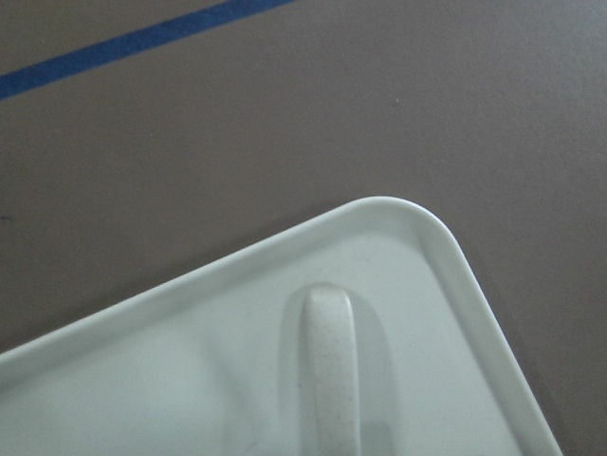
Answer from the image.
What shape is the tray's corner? The corner of the tray is rounded.
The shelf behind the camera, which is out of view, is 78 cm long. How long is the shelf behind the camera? 78 cm
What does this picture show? It shows part of a pale tray with a light-coloured, bar-like object over it, on a brownish-grey surface marked with blue tape.
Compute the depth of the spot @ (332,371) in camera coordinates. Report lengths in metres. That's 0.169 m.
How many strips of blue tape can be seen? Just one
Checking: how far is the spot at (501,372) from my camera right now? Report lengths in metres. Maybe 0.180 m.
